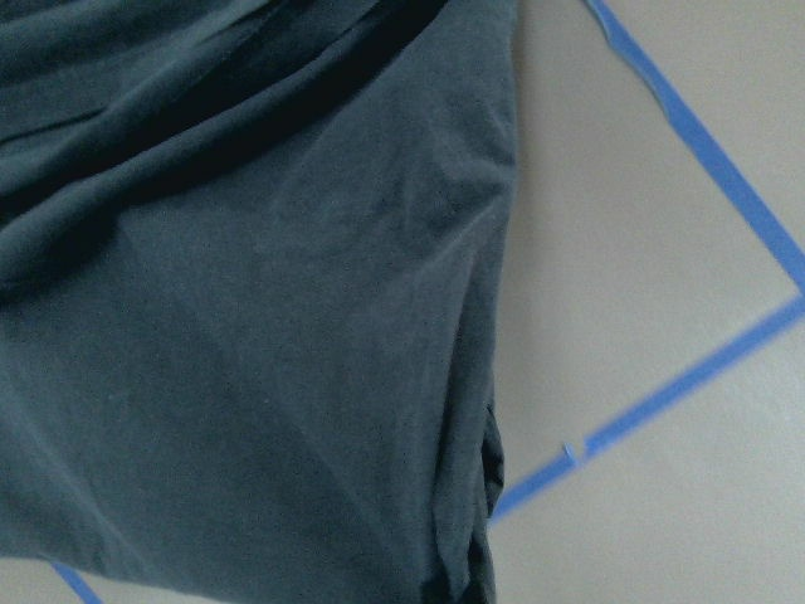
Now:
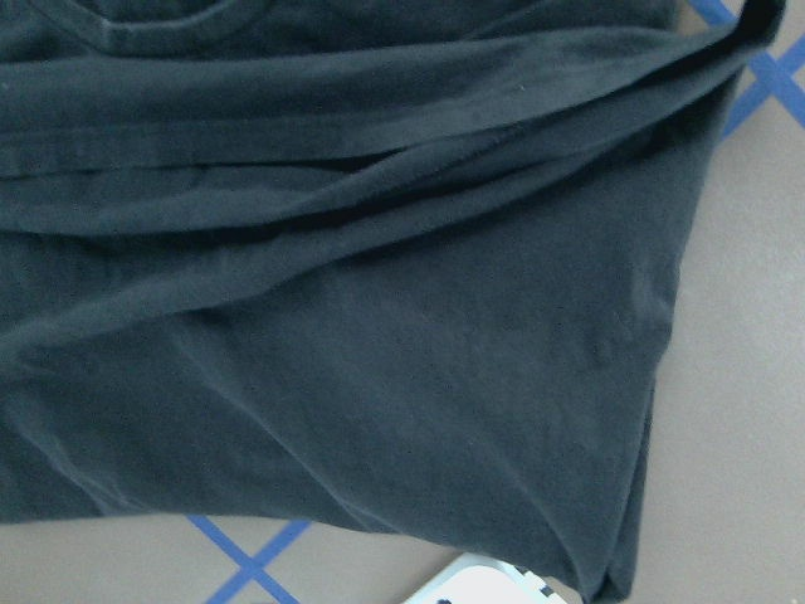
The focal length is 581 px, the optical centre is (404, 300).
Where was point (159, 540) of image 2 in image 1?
out of view
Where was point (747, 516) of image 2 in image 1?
out of view
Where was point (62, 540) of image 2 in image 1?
out of view
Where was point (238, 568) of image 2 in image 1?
out of view
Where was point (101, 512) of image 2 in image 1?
out of view
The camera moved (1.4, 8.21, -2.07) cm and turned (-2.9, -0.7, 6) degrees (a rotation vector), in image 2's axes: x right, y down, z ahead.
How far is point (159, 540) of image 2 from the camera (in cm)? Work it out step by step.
Same point in image 1: out of view, so can't triangulate
Depth by eye ≈ 36.6 cm
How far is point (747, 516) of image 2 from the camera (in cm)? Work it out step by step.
Same point in image 1: out of view, so can't triangulate
Depth by eye ≈ 31.1 cm
